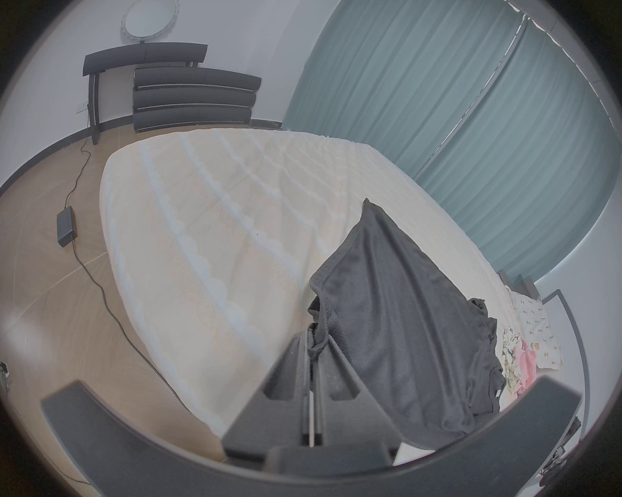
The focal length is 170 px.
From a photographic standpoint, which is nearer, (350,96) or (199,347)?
(199,347)

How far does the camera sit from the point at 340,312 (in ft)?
0.57

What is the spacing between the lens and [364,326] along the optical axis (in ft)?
0.57

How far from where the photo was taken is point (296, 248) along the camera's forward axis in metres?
0.21

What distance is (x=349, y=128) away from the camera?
4.845ft

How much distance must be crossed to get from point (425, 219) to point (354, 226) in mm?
458

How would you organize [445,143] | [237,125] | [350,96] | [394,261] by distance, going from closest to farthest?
[394,261] < [445,143] < [350,96] < [237,125]

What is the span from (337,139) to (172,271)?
2.738ft

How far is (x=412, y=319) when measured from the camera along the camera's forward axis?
8.28 inches

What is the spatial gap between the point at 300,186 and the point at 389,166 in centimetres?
86.5

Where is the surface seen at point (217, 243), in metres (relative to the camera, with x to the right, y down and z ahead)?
(-0.101, -0.005, 0.170)

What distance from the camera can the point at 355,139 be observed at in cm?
149.1

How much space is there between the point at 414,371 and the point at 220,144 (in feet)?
1.61

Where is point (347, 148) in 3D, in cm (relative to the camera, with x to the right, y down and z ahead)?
(16.8, -45.6, 68.4)

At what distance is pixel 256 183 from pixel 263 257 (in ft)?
0.47

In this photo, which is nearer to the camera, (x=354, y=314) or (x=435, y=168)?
(x=354, y=314)

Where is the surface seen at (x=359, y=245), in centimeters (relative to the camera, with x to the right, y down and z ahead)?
(8.0, -0.5, 26.8)

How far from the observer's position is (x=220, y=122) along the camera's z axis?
132.2 centimetres

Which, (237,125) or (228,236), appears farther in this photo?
(237,125)

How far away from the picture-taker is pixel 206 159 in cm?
24.0

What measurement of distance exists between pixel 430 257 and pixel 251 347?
17.52 inches

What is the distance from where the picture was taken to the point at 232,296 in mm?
145

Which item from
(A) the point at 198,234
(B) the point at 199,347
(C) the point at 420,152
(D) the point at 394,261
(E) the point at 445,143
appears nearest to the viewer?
(B) the point at 199,347
